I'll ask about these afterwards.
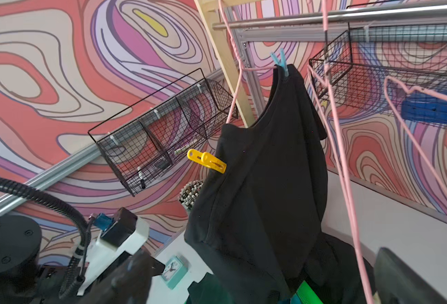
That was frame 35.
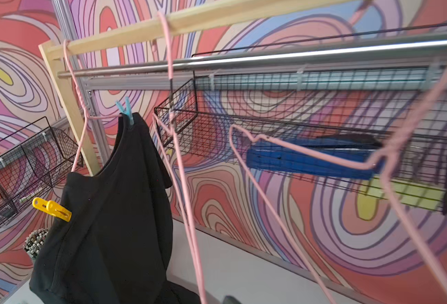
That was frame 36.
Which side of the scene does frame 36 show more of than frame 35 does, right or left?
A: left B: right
B: right
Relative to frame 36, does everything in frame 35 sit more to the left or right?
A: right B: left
A: right
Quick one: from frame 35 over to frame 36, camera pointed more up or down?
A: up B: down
A: up
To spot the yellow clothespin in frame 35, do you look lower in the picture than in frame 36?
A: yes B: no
B: no
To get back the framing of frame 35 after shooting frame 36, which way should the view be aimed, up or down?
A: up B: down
B: down
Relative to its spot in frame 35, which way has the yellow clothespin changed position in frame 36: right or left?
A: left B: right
A: left
